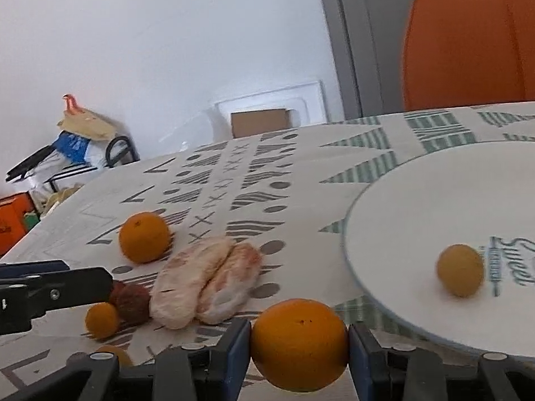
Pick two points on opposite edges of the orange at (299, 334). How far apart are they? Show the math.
Physical size ≈ 3.0 cm
Endpoints: (299, 298), (299, 392)
Apparent size = 392 − 298 = 94 px
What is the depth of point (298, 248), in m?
0.291
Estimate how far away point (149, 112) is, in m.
1.778
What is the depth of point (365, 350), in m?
0.106
